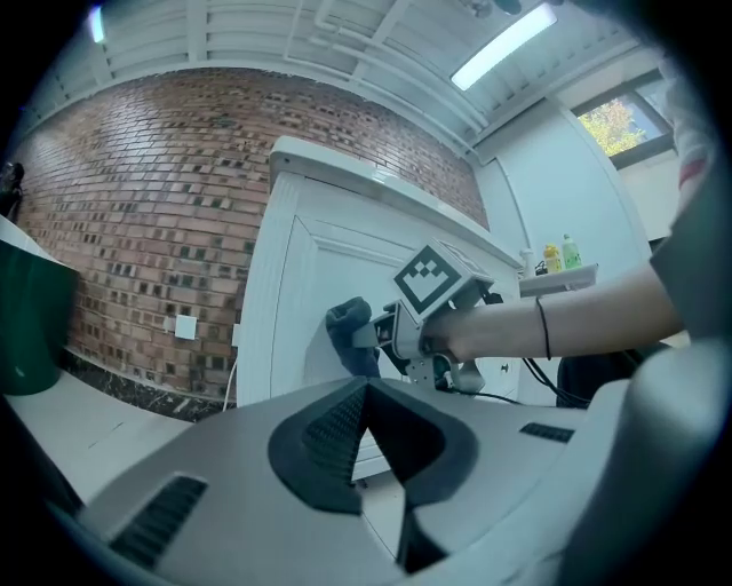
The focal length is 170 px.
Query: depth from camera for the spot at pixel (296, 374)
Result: 9.9 in
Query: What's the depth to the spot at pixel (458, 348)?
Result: 5.9 in
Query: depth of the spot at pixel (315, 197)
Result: 12.2 in
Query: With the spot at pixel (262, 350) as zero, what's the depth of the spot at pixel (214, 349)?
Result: 12.3 in
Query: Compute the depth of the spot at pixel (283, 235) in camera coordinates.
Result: 10.8 in
